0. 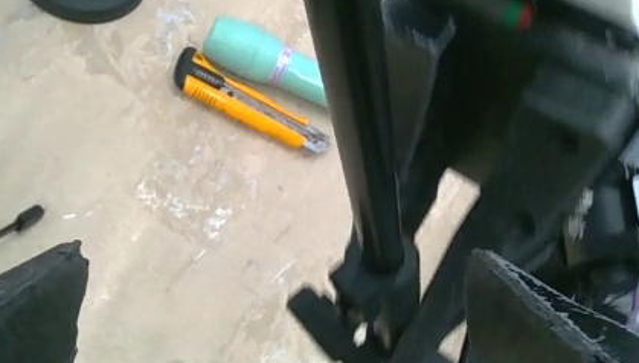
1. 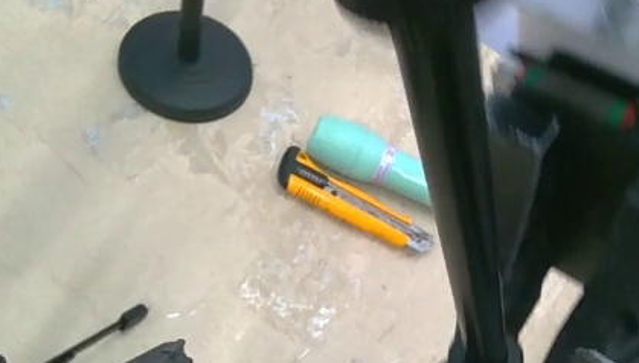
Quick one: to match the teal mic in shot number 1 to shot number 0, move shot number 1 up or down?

Up.

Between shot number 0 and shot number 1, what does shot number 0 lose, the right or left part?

Left.

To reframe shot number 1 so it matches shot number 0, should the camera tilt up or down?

Down.

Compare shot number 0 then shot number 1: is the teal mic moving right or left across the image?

Right.

